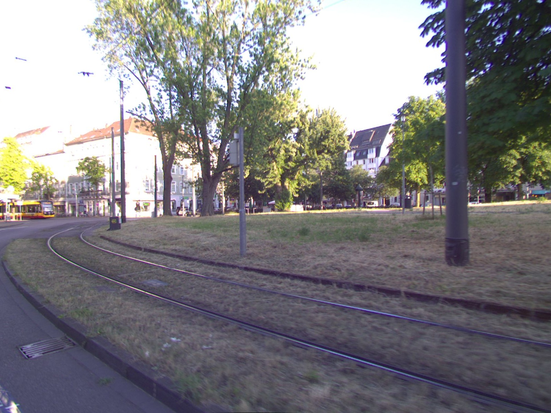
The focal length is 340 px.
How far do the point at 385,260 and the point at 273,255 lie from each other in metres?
2.67

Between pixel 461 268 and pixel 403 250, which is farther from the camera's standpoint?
pixel 403 250

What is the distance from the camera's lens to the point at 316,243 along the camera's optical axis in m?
9.84

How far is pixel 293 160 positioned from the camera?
52063mm

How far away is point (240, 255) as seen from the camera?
8.51 m

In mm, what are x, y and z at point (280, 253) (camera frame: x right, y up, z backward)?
(116, -1133, -8597)

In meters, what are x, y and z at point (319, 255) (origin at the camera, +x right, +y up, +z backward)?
(0.97, -1.06, -7.72)

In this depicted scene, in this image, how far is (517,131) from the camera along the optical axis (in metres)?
9.51

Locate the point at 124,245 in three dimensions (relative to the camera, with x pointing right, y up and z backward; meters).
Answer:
(-5.79, -1.46, -12.84)

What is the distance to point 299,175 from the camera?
5285 centimetres

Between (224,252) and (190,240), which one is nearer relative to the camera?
(224,252)

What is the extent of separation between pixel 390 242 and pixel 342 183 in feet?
202

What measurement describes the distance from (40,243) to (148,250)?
9.07m

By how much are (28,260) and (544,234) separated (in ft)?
46.2

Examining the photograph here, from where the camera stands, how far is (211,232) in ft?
47.5

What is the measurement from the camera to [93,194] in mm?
75756

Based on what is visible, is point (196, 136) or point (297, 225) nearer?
point (297, 225)

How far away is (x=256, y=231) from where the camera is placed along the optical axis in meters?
14.8

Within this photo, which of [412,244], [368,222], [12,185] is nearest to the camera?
[412,244]

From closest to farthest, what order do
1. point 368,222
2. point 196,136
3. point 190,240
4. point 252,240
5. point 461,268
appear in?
1. point 461,268
2. point 252,240
3. point 190,240
4. point 368,222
5. point 196,136

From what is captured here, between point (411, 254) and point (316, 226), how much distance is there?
7.90 metres

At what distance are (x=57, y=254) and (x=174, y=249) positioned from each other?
4.46 m

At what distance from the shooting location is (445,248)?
814cm
